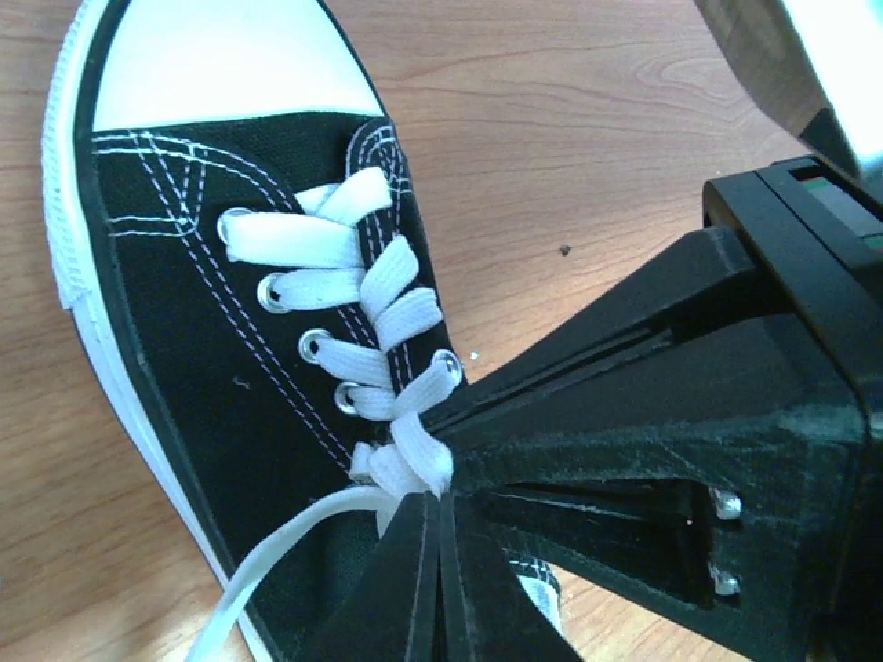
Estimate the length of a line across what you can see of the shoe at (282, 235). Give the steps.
Actual size: about 8.9 cm
Opposite edges: (76, 326), (410, 180)
Size in pixels = sqrt((410 - 76)^2 + (326 - 180)^2) = 365 px
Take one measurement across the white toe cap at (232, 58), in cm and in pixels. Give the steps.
Actual size: about 5.8 cm
Opposite edges: (106, 66), (349, 52)
Size in pixels = sqrt((349 - 106)^2 + (66 - 52)^2) = 243 px
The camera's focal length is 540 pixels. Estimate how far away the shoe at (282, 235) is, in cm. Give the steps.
Distance = focal length * actual size / size in pixels = 540 * 8.9 / 365 = 13.2 cm
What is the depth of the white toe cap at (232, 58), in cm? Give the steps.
Distance = focal length * actual size / size in pixels = 540 * 5.8 / 243 = 12.9 cm
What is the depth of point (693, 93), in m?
0.34
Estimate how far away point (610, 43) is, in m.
0.29
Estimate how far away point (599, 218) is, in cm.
25.6
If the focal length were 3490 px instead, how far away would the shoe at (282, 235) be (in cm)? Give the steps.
Distance = focal length * actual size / size in pixels = 3490 * 8.9 / 365 = 85.1 cm
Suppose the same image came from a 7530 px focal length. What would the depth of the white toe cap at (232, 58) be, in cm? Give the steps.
Distance = focal length * actual size / size in pixels = 7530 * 5.8 / 243 = 179.7 cm
